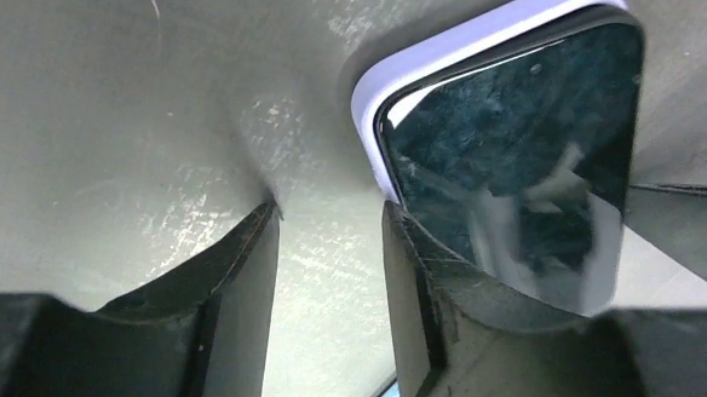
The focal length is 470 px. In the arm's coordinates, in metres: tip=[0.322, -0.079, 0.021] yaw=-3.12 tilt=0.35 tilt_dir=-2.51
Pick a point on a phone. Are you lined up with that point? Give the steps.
Phone: pixel (495, 126)
Spot straight below the gripper: (323, 201)
Offset right in the picture ≈ 0.043 m
Offset up in the picture ≈ 0.034 m
Picture right, in the arm's axes = (cos(yaw), sin(yaw)) = (cos(-3.12), sin(-3.12)) = (-1.000, -0.022)
Picture up, in the arm's axes = (-sin(yaw), cos(yaw)) = (0.022, -1.000)
Move = offset right × picture right + offset up × picture up = 0.043 × (-1.000, -0.022) + 0.034 × (0.022, -1.000) = (-0.042, -0.035) m
Target = tip + move = (0.322, -0.079) + (-0.042, -0.035) = (0.280, -0.114) m
Distance to move = √((-0.042)² + (-0.035)²) = 0.055 m
Lined up (within 0.02 m)? 0.055 ≥ 0.02, so no
